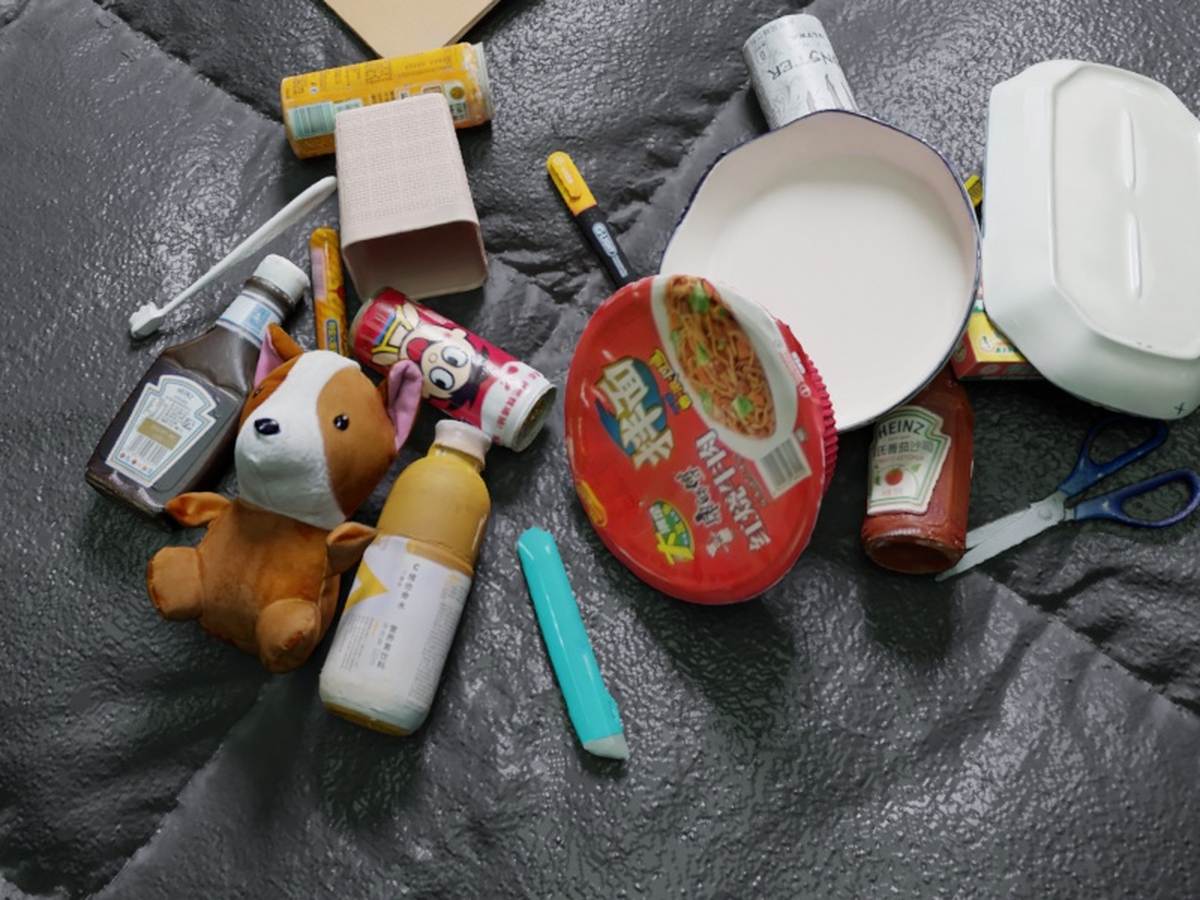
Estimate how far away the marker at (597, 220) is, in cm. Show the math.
Edges: (552, 153), (628, 284)
True size parallel to the image plane: about 10.3 cm
Apparent size = sqrt((628 - 552)^2 + (284 - 153)^2) = 151 px
Focal length: about 1380 px
Distance = focal length * true size / apparent size = 1380 * 10.3 / 151 = 94.1 cm
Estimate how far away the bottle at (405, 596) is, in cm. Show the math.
Edges: (467, 423), (361, 726)
True size parallel to the image plane: about 19.4 cm
Apparent size = sqrt((467 - 361)^2 + (726 - 423)^2) = 321 px
Distance = focal length * true size / apparent size = 1380 * 19.4 / 321 = 83.4 cm
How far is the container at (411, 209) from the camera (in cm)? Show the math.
Edges: (382, 103), (422, 300)
True size parallel to the image plane: about 13.5 cm
Apparent size = sqrt((422 - 382)^2 + (300 - 103)^2) = 201 px
Distance = focal length * true size / apparent size = 1380 * 13.5 / 201 = 92.7 cm
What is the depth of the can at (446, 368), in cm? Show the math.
Edges: (356, 313), (545, 423)
True size parallel to the image plane: about 14.1 cm
Apparent size = sqrt((545 - 356)^2 + (423 - 313)^2) = 219 px
Distance = focal length * true size / apparent size = 1380 * 14.1 / 219 = 88.8 cm
